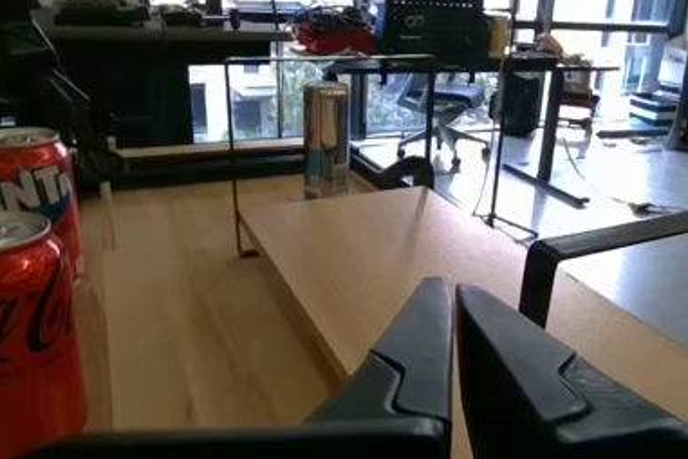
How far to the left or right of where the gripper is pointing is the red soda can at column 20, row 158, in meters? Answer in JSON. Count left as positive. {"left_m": 0.278}
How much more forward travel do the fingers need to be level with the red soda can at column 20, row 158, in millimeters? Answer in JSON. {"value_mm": 288}
